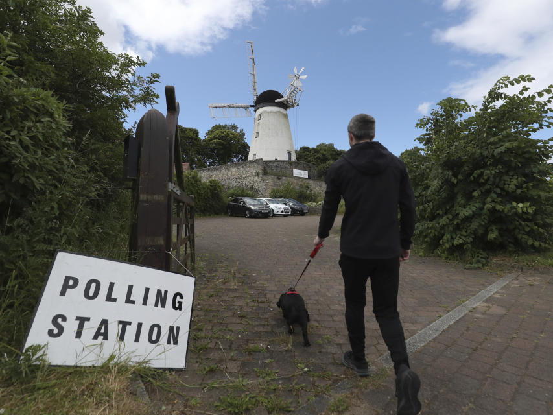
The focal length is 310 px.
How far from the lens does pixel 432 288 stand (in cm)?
499

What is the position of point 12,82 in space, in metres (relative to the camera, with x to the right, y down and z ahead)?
(-2.32, -1.11, 2.81)

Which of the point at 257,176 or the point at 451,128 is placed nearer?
the point at 451,128

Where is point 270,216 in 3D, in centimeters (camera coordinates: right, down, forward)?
(-40, 64, 2235)

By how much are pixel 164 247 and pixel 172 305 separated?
27.3 inches

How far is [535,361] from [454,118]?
6.19 metres

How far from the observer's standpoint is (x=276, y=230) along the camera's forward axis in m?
13.7

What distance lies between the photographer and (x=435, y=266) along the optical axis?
6.58 meters

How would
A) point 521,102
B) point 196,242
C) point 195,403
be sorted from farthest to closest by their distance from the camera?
point 196,242, point 521,102, point 195,403

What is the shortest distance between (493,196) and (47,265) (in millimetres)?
7435

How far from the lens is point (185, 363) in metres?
2.36

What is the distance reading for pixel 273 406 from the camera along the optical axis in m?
2.06

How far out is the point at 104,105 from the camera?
6.02 metres

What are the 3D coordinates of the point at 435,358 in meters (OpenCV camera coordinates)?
(1.45, 1.38, 2.74)

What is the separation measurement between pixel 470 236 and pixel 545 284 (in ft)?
5.65

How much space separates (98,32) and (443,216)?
8118 mm

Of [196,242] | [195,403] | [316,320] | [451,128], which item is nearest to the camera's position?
[195,403]

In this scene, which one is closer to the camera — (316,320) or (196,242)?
(316,320)

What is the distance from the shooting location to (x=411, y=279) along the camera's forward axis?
5.60 meters

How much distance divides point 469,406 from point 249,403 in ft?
5.00

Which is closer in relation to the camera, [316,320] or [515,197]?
[316,320]

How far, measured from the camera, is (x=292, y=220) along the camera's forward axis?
19176 mm

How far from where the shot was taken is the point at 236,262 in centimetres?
687
